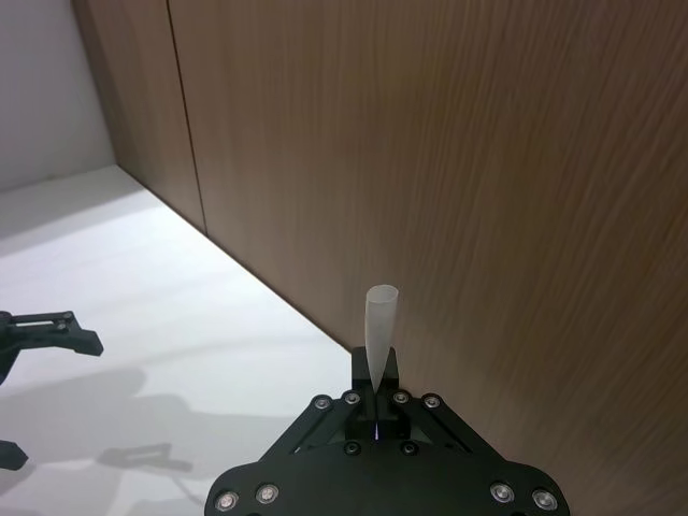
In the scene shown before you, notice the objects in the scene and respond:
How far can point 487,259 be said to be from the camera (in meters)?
0.32

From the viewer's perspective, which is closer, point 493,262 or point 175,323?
point 493,262

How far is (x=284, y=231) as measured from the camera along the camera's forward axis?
516 mm

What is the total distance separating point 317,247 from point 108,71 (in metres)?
0.53

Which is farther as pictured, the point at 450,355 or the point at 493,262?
the point at 450,355

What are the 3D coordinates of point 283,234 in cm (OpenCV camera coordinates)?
(-7.6, -2.9, 52.0)

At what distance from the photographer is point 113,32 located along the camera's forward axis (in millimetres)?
628

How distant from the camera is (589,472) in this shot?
334mm

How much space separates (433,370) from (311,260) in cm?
18.5

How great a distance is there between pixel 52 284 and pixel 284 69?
1.475 feet

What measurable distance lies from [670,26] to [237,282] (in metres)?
0.53

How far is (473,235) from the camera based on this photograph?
320mm

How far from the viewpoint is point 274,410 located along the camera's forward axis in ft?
1.47

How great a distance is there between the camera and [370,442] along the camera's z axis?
0.398ft

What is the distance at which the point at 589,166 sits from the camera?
0.791 ft

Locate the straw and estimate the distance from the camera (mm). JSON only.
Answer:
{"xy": [381, 321], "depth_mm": 146}

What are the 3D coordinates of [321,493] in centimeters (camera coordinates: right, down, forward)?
(-0.6, 6.0, 10.7)

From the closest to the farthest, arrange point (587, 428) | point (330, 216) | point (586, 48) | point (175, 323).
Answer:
point (586, 48)
point (587, 428)
point (330, 216)
point (175, 323)
